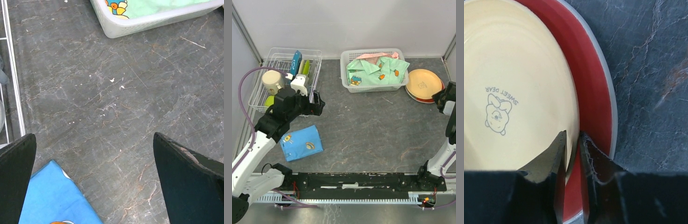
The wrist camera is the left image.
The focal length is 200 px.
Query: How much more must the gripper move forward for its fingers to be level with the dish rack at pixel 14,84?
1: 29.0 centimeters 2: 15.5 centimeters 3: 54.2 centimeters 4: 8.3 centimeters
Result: 2
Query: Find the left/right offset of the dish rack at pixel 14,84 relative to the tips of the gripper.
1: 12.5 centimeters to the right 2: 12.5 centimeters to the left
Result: 2
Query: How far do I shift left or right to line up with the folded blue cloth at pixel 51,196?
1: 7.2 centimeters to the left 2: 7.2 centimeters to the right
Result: 1
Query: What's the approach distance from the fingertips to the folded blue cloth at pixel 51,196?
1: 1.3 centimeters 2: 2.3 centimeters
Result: 2
